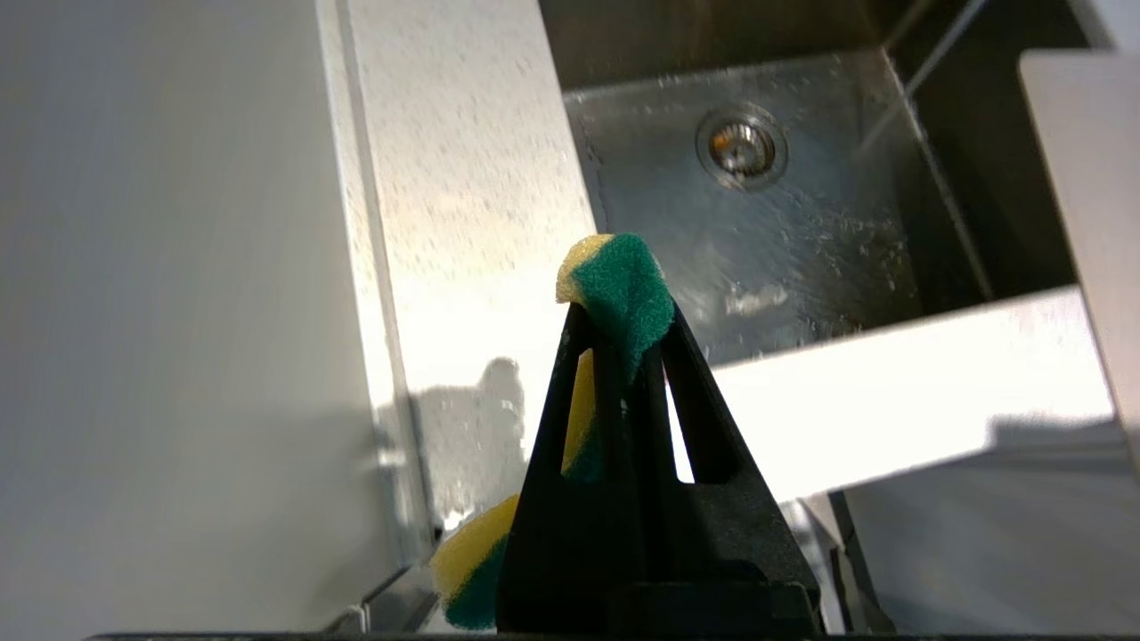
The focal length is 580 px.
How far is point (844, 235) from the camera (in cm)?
71.9
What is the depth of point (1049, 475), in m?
0.722
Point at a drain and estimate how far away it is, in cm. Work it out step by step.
Pixel: (742, 145)
Endpoints: (721, 108), (761, 187)
Apparent span = √((761 − 721)² + (187 − 108)²) = 89 px
True span ≈ 11.9 cm
Depth = focal length × true span ÷ apparent span = 580 × 11.9 ÷ 89 = 77.6 cm
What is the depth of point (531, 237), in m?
0.440
